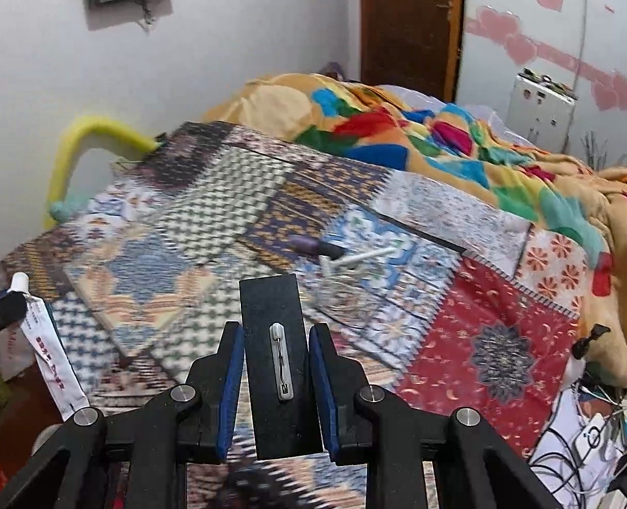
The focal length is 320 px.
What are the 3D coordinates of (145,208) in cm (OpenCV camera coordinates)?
(-32.8, -9.2, 56.1)

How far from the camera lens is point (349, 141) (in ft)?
2.178

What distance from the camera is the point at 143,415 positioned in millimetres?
66

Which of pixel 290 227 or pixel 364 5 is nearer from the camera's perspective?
pixel 290 227

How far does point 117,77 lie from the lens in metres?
0.962

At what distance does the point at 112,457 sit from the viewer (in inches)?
2.23

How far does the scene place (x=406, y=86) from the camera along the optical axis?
7.806 feet

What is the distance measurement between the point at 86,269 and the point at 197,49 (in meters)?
1.325

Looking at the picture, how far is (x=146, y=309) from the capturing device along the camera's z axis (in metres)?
0.405

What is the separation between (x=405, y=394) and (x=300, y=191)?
0.368 metres

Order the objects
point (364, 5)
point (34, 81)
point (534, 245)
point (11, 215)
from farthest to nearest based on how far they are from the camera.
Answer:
point (364, 5)
point (11, 215)
point (34, 81)
point (534, 245)

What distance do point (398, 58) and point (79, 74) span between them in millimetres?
2371

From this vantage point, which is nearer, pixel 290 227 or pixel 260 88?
pixel 290 227

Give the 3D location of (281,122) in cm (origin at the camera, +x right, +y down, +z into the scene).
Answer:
(-6.6, -30.2, 68.6)

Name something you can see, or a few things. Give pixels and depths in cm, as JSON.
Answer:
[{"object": "black card", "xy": [276, 368], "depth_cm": 11.1}]

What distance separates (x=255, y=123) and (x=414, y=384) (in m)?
0.633

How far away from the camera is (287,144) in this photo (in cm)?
64.0

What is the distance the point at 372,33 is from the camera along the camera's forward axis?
223.7cm
